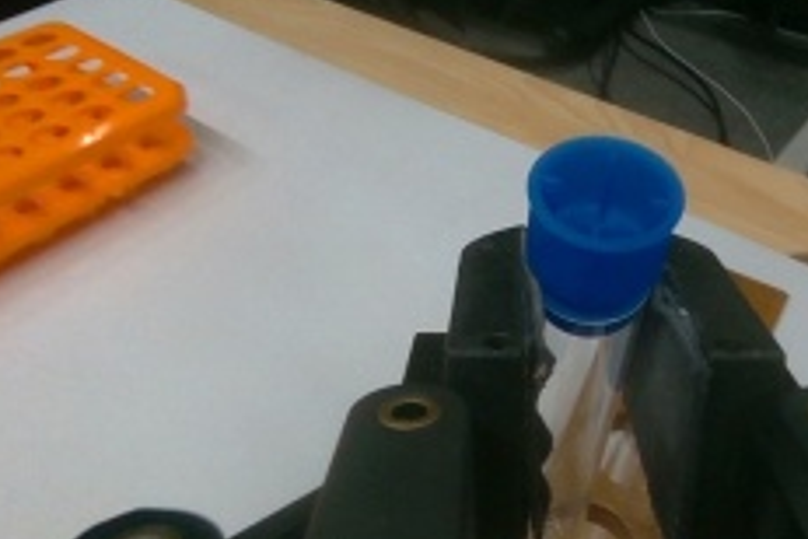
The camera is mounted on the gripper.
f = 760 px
Would the blue cap make it through a 3cm-wide passage? Yes.
The blue cap length in centimeters? Roughly is fine. Digits only. 2
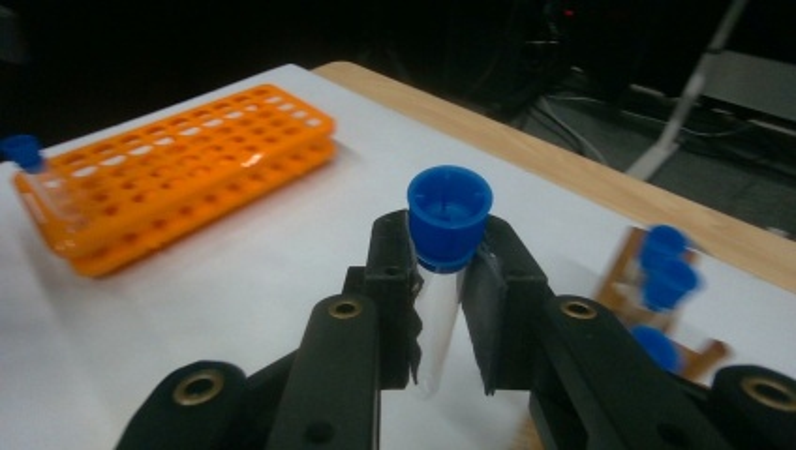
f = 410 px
The orange rack length in centimeters? Roughly is fine. Digits only. 24
